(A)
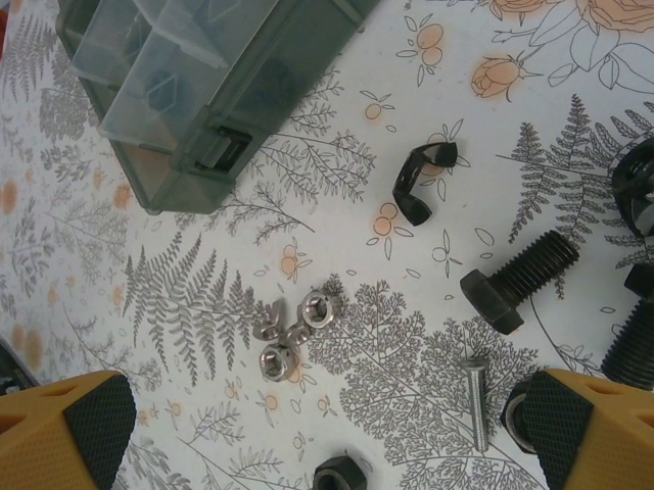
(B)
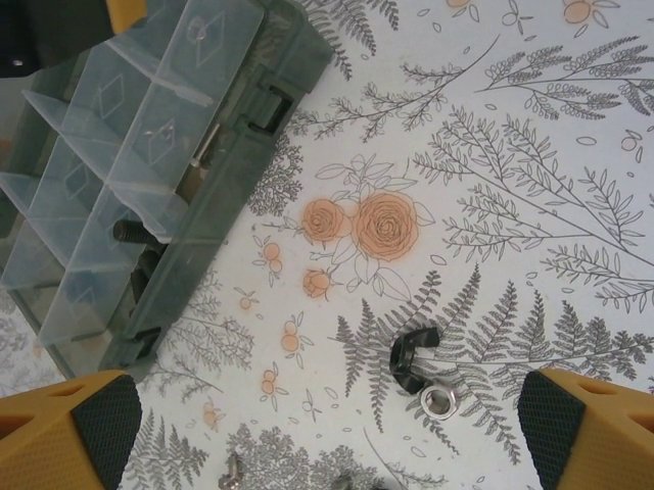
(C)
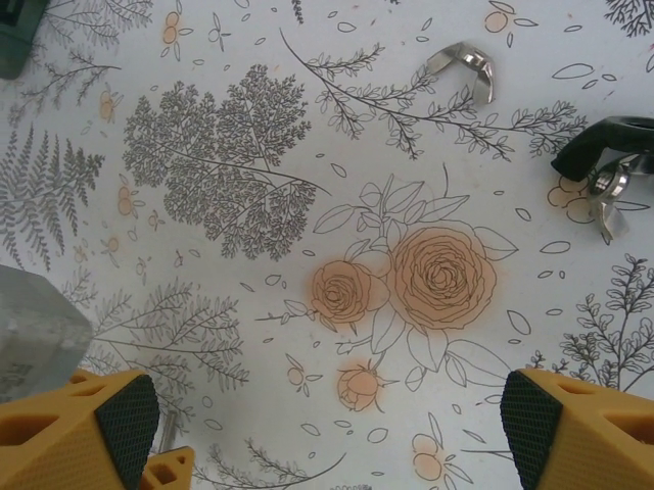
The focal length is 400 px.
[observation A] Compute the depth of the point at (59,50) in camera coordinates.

40.5 centimetres

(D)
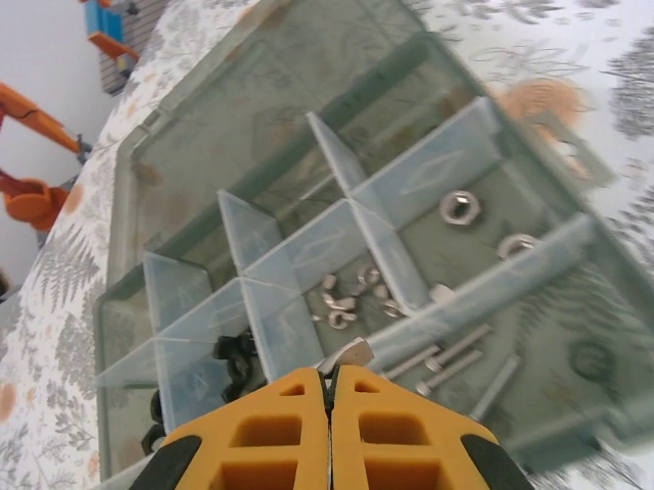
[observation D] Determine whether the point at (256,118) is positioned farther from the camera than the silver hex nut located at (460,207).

Yes

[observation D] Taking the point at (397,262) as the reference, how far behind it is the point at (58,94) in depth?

32.8 centimetres

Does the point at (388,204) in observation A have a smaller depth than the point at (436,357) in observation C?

No

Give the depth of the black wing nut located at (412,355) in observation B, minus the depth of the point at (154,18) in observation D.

-35.9 centimetres

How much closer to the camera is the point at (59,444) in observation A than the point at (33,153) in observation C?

20.1 centimetres

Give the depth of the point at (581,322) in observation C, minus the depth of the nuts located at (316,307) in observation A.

-8.6 centimetres

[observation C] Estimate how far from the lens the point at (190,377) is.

20.6 centimetres

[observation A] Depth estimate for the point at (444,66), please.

18.4 centimetres

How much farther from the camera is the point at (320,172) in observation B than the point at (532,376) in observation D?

7.3 centimetres

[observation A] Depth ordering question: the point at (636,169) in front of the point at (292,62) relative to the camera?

Yes

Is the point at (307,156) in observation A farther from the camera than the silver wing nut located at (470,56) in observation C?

Yes

